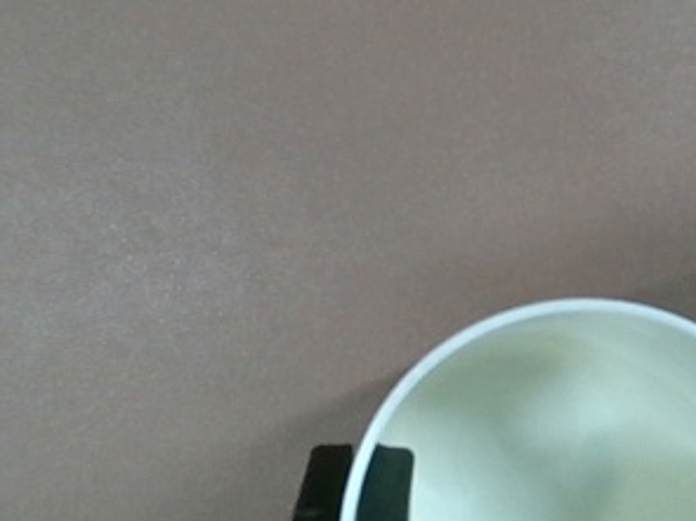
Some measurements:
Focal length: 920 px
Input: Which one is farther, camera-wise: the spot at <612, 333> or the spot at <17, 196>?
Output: The spot at <17, 196>.
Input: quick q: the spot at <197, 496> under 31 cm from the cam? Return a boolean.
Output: True
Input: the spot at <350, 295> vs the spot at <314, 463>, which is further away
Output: The spot at <350, 295>.
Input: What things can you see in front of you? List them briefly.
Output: A pale cup, a plain surface, black gripper fingers
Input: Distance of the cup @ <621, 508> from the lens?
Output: Approximately 19.8 cm.
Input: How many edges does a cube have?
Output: A cube has twelve edges.
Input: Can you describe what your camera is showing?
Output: A pale, round cup-like container with a white rim sits at the lower right on a plain greyish-brown surface, with the black gripper fingers on either side of its rim.
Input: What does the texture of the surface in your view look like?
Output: Plain with a fine, grainy speckle
